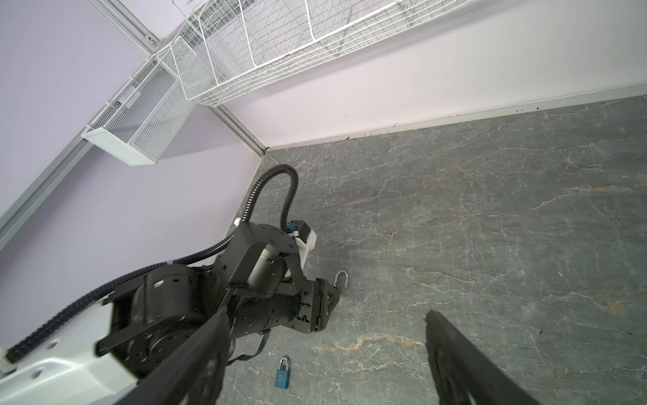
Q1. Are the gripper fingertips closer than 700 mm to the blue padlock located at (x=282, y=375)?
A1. yes

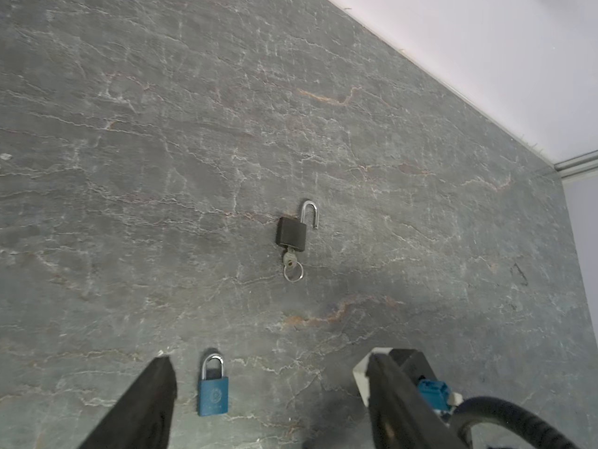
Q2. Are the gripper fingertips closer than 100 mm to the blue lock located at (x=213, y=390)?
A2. no

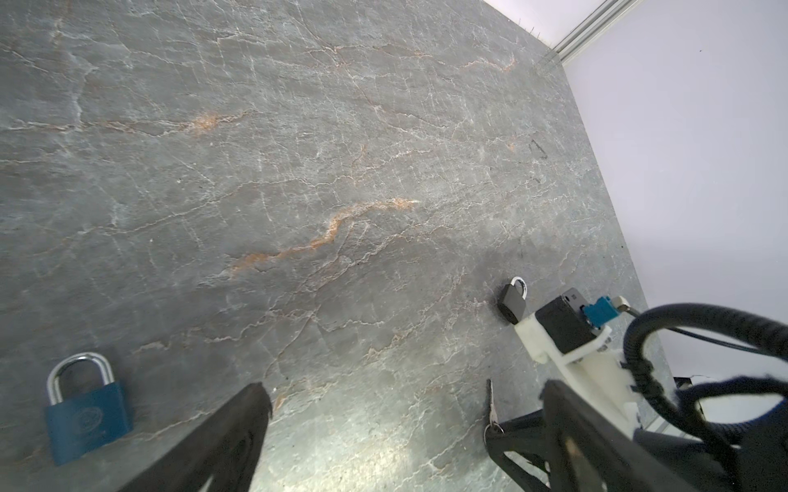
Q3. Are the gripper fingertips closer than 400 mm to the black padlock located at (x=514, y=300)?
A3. yes

